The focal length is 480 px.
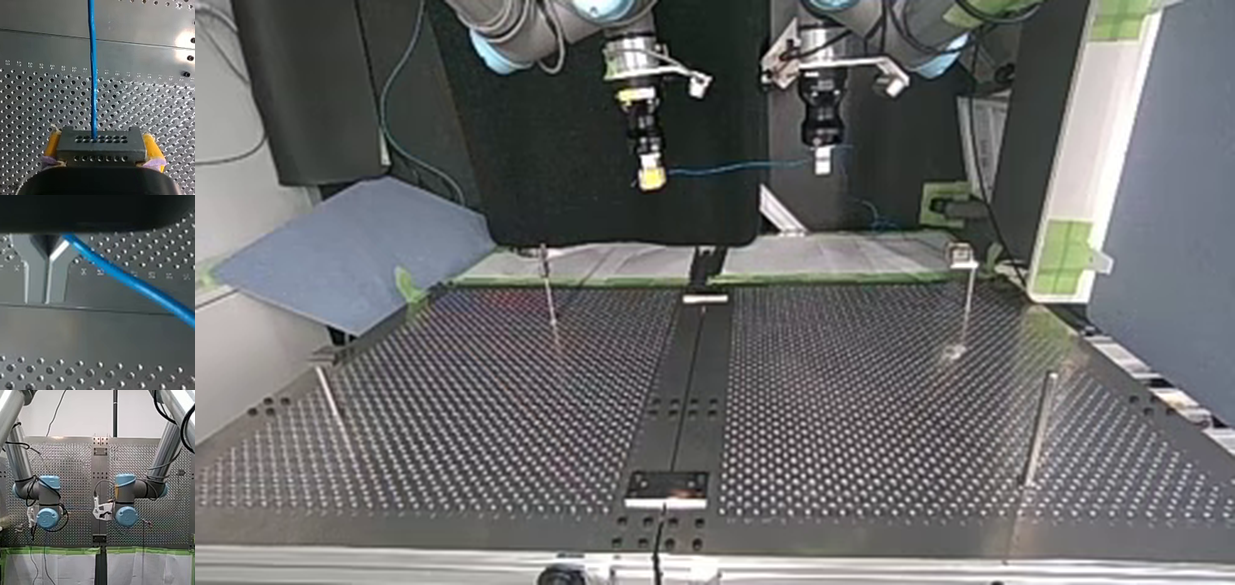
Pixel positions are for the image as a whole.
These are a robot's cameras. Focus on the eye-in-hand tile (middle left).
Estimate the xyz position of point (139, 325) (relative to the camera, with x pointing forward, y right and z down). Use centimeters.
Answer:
(54.6, 4.5, 3.5)

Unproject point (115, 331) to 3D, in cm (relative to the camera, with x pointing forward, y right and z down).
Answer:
(53.6, 1.9, 4.2)

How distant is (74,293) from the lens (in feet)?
1.834

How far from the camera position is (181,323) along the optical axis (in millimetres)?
556

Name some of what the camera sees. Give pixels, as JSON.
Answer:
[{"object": "cable", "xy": [174, 313]}]

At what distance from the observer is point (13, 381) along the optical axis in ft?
1.571

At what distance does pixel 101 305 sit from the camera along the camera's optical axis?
0.555 m

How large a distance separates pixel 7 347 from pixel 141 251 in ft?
0.703

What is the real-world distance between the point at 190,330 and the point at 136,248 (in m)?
0.125

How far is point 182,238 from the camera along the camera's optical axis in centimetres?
63.8

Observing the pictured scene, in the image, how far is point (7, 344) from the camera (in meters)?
0.503

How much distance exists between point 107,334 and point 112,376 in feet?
0.162

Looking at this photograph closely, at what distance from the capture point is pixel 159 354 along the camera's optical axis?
0.528m

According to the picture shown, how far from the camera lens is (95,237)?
61.9 cm
